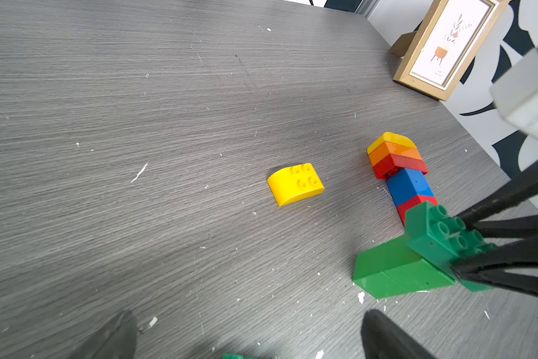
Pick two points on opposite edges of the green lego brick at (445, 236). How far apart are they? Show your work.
Actual size ≈ 3.7 cm
Edges: (428, 261), (459, 218)
Size in the image = √((459 - 428)² + (261 - 218)²) = 53 px
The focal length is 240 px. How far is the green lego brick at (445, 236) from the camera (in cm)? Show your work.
Depth = focal length × actual size / size in the image = 240 × 3.7 / 53 = 16.8 cm
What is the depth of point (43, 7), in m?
0.273
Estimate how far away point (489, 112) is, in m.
0.560
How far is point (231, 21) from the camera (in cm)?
40.6
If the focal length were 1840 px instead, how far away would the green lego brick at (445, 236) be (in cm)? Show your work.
Depth = focal length × actual size / size in the image = 1840 × 3.7 / 53 = 128.5 cm
